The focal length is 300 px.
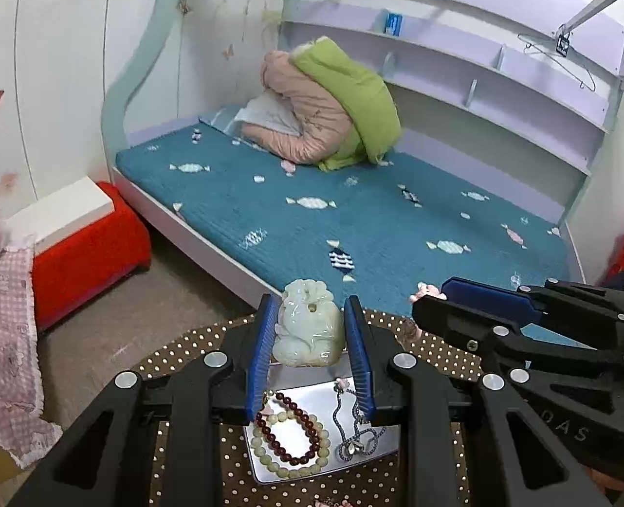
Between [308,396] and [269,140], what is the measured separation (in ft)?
3.851

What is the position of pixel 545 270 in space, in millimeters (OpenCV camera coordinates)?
(935, 91, 925)

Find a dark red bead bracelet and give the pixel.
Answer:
(295, 431)

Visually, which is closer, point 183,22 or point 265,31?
point 183,22

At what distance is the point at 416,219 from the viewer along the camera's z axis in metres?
1.061

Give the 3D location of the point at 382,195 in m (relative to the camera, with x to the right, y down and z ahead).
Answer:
(0.281, -0.226, 1.146)

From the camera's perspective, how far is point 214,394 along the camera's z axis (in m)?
0.071

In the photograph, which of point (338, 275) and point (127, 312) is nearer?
point (338, 275)

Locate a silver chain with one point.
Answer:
(355, 436)

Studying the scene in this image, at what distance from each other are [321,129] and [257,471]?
1147mm

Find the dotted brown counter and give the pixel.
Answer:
(192,344)

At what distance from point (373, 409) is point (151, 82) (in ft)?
4.798

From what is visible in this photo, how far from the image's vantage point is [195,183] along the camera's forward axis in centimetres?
101.1

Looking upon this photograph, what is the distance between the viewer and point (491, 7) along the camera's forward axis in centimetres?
85.1

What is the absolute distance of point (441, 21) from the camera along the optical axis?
1053 mm

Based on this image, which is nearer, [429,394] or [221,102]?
[429,394]

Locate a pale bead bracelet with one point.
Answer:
(283,463)

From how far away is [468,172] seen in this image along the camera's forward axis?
139.7 centimetres

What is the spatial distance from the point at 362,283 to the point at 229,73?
1352 mm

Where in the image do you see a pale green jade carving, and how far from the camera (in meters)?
(309, 329), 0.121 meters

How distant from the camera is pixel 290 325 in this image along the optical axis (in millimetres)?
122

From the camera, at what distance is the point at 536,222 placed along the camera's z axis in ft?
3.945
